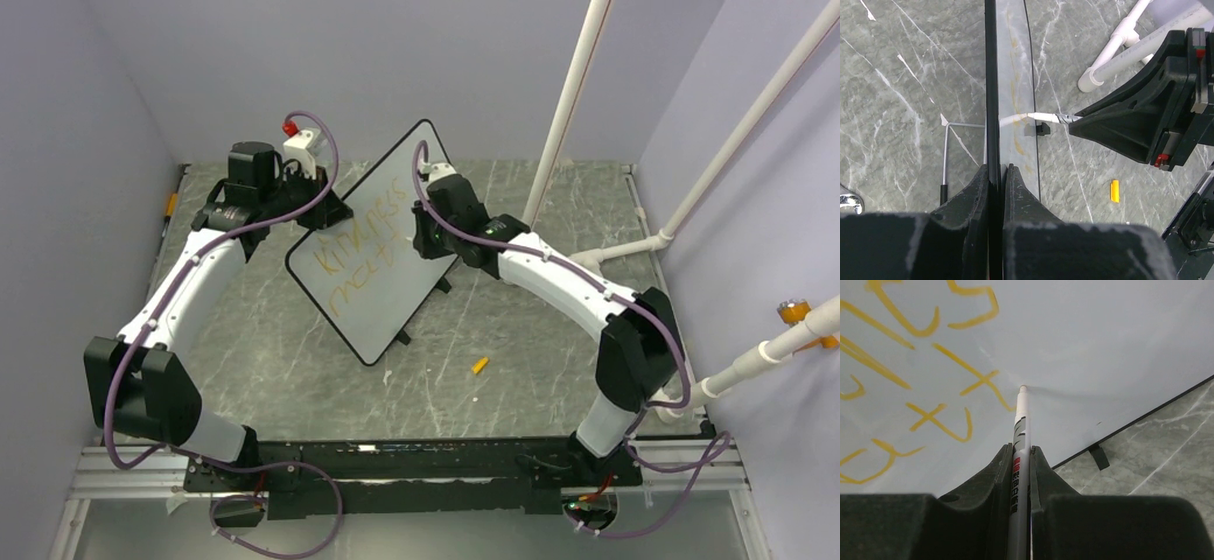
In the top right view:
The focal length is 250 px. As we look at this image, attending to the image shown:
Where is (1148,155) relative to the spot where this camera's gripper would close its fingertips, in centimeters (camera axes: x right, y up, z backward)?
(12.1, 0.5, -7.8)

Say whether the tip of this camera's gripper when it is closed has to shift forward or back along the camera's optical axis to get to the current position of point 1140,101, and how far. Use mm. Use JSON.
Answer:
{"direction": "forward", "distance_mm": 45}

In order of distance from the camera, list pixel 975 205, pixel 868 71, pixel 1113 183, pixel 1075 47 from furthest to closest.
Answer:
pixel 1075 47, pixel 1113 183, pixel 868 71, pixel 975 205

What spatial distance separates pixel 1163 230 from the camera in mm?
524

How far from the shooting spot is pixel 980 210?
82 millimetres

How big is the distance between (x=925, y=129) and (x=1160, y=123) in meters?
0.31

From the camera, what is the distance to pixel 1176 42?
18.6 cm

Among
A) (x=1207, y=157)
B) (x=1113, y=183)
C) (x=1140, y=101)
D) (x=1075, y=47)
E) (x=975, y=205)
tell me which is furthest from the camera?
(x=1207, y=157)

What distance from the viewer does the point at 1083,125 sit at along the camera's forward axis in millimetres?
251

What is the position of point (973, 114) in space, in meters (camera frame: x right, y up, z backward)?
(-0.087, 0.040, -0.405)

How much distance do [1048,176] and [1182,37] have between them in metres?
0.30

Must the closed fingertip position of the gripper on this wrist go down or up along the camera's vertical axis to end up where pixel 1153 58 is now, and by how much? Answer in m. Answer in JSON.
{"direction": "up", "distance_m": 0.083}

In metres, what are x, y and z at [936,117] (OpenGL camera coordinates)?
(-0.138, 0.034, -0.378)

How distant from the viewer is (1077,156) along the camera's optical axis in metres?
0.47

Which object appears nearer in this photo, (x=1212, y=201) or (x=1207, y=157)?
(x=1212, y=201)

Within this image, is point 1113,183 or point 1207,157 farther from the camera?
point 1207,157

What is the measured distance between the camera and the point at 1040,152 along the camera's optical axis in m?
0.44

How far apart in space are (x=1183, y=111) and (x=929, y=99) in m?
0.33

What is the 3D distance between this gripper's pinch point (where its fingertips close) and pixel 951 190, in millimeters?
244

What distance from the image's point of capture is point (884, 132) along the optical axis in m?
0.34

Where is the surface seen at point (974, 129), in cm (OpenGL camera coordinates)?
(-8.5, 1.7, -40.0)

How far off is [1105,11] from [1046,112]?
316mm

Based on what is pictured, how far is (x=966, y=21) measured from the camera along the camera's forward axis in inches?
17.14

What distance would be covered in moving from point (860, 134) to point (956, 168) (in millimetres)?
140

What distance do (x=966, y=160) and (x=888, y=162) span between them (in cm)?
10.9

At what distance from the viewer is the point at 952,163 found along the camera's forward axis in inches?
14.77

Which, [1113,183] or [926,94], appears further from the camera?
[1113,183]
